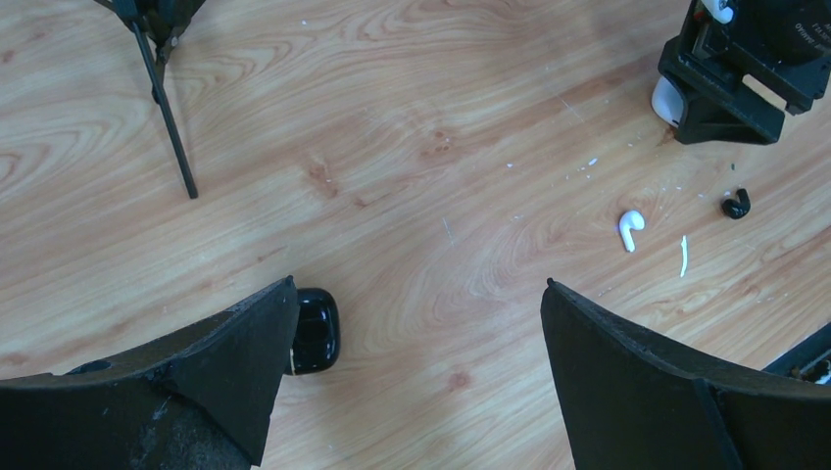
Looking down the gripper's axis, the fingertips are behind the white earbud located at (x=633, y=222) by 13.4 cm.
With the gripper as reference, the white earbud located at (x=633, y=222) sits to the right.
In this image, the depth of the black earbud located at (x=734, y=208) is roughly 34.3 cm.
For the fingers to line up with the black earbud located at (x=734, y=208), the hand should shift 25.5 cm to the right.
